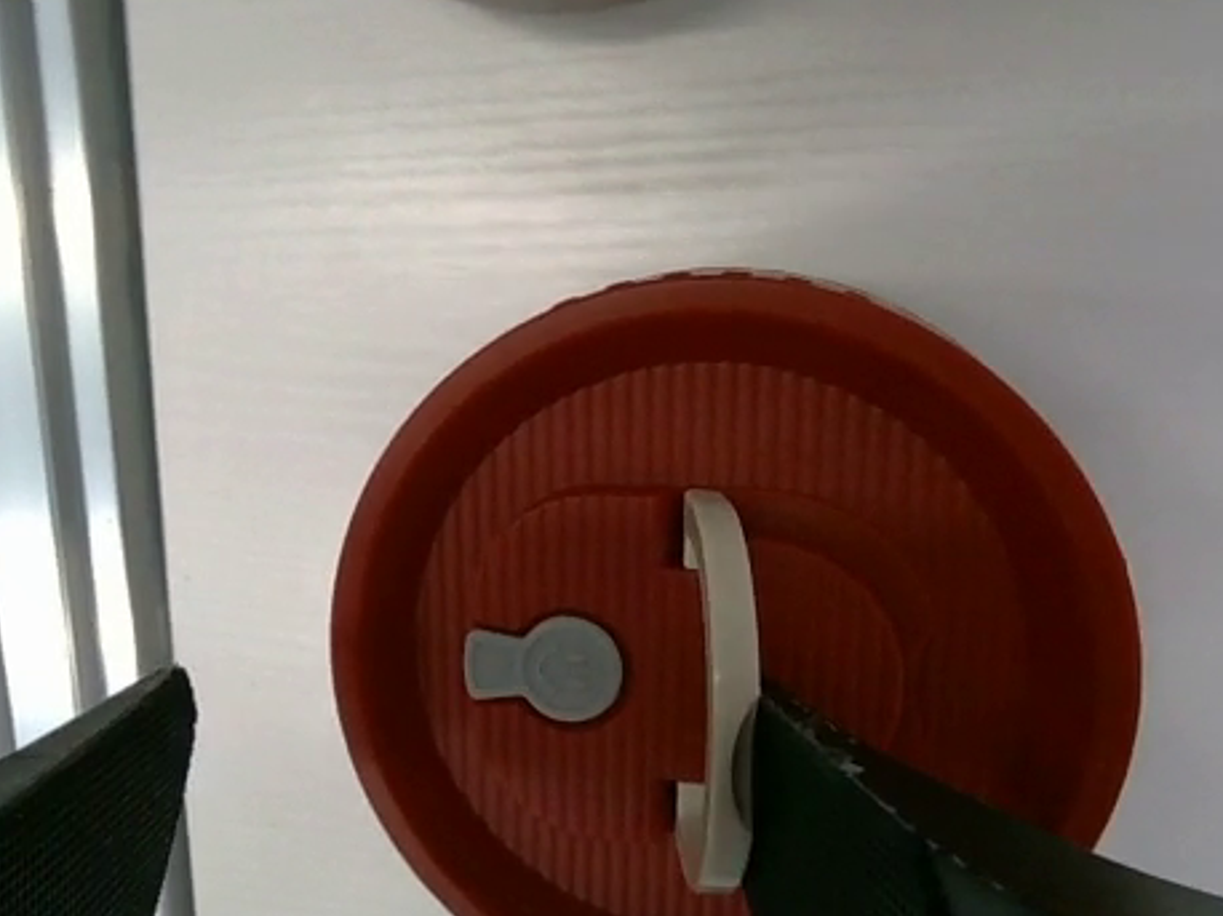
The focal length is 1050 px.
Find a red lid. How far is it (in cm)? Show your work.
Position in the image: (941, 575)
Opposite edges: (389, 827), (1055, 439)
Size in pixels = √((1055 - 389)² + (827 - 439)²) = 771 px
Actual size ≈ 11.4 cm
Depth = focal length × actual size / size in pixels = 1050 × 11.4 / 771 = 15.5 cm
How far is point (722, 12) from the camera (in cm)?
18.5
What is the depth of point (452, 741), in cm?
17.3
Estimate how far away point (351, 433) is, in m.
0.226
